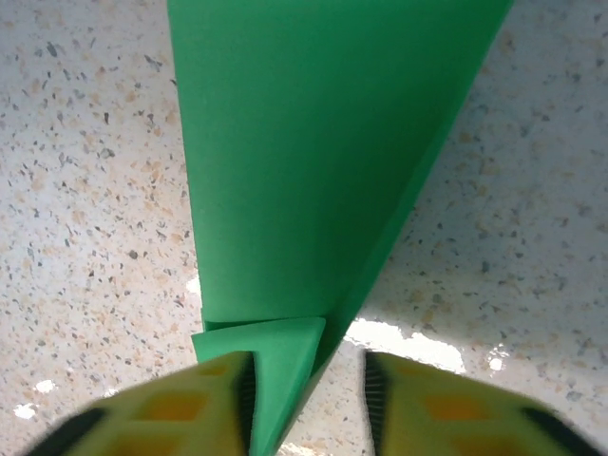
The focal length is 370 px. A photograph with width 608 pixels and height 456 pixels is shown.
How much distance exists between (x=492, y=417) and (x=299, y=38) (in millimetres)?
97

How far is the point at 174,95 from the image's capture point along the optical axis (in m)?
0.116

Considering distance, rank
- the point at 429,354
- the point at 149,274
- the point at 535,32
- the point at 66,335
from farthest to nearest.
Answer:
the point at 66,335
the point at 149,274
the point at 429,354
the point at 535,32

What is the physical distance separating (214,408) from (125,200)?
0.300 feet

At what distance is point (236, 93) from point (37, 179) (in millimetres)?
90

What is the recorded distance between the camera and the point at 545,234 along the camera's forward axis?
0.096 metres

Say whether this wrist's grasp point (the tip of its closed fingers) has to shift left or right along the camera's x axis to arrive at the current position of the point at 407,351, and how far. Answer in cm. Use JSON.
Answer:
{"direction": "right", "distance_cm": 3.0}

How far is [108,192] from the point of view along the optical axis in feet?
0.433

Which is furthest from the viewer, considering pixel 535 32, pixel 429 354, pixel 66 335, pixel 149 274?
pixel 66 335

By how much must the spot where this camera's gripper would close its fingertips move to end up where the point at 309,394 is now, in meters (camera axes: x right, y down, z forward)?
(0.000, 0.021, 0.033)

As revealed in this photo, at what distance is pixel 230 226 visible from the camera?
0.118 metres

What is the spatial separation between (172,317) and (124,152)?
2.41 inches

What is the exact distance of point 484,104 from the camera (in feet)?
0.305

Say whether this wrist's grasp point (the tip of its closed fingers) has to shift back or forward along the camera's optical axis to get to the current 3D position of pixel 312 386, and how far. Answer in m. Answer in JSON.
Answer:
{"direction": "forward", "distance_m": 0.029}

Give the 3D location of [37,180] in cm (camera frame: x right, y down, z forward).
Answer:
(-10.2, -2.0, 14.0)

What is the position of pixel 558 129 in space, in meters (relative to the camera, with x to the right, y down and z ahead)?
(0.062, -0.025, 0.090)

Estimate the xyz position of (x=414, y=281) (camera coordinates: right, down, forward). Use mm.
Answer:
(32, 15, 108)

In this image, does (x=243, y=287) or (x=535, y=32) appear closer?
(x=535, y=32)

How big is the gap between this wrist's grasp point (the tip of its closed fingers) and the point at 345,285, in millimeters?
27

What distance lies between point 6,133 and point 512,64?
17.1 centimetres

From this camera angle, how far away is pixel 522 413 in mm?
61

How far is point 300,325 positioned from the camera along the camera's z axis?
0.113 meters

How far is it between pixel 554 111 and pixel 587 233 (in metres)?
0.032

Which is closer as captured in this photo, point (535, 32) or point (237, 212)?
point (535, 32)

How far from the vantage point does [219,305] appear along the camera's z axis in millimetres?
125

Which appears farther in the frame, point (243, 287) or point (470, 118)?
point (243, 287)

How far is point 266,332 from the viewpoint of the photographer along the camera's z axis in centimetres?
11.6
